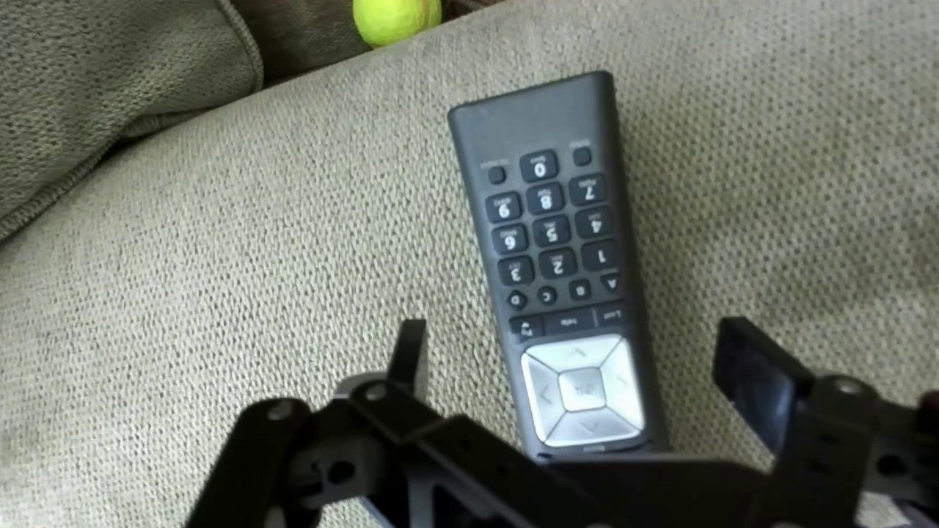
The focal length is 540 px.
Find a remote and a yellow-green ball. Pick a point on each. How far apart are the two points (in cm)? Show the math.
Remote: pixel (551, 227), depth ≈ 15.9 cm
Yellow-green ball: pixel (397, 20), depth ≈ 37.0 cm
Gap in the image plane ≈ 17.5 cm
Depth gap = 37.0 - 15.9 = 21.1 cm
Distance = √(gap in the image plane² + depth gap²) = √(17.5² + 21.1²) = 27.4 cm
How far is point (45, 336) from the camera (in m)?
0.232
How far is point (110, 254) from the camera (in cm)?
23.7
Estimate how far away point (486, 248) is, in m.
0.165
